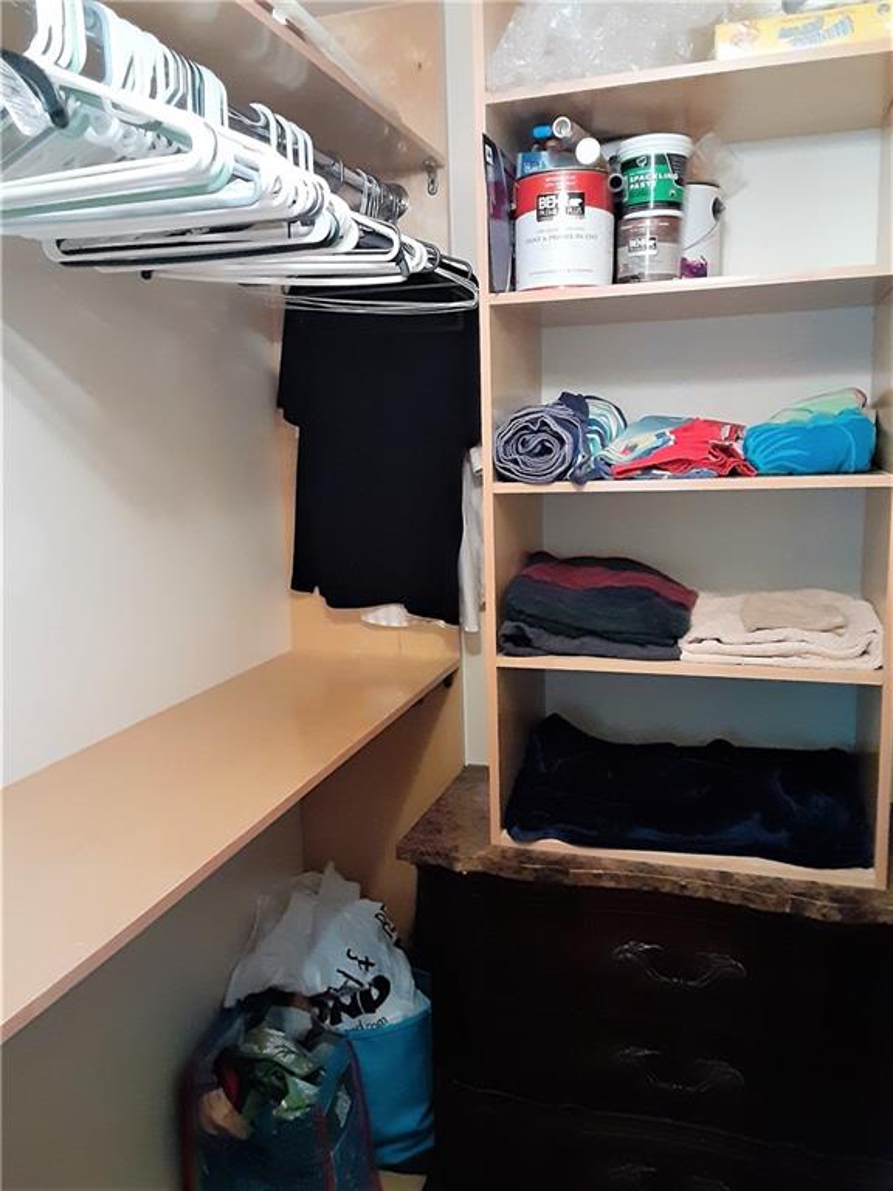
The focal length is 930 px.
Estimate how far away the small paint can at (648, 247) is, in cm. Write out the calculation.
Opposite edges: (648, 210), (648, 282)
Actual size ≈ 12.0 cm
Apparent size = 282 - 210 = 72 px
Depth = focal length * actual size / apparent size = 930 * 12.0 / 72 = 155.0 cm
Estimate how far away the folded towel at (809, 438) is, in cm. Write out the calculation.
Opposite edges: (742, 448), (876, 440)
Actual size ≈ 22.2 cm
Apparent size = sqrt((876 - 742)^2 + (448 - 440)^2) = 134 px
Depth = focal length * actual size / apparent size = 930 * 22.2 / 134 = 154.1 cm
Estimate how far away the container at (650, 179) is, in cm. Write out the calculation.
Opposite edges: (655, 133), (655, 210)
Actual size ≈ 12.7 cm
Apparent size = 210 - 133 = 77 px
Depth = focal length * actual size / apparent size = 930 * 12.7 / 77 = 153.4 cm
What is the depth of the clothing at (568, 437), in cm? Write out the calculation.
Opposite edges: (496, 428), (626, 428)
Actual size ≈ 23.1 cm
Apparent size = 626 - 496 = 130 px
Depth = focal length * actual size / apparent size = 930 * 23.1 / 130 = 165.3 cm
